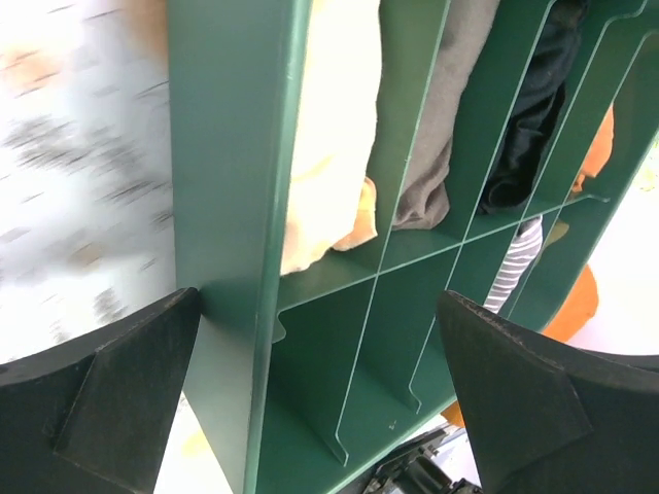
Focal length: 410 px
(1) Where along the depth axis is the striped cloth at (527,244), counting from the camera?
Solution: 25.3 cm
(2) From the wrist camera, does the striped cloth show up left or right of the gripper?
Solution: right
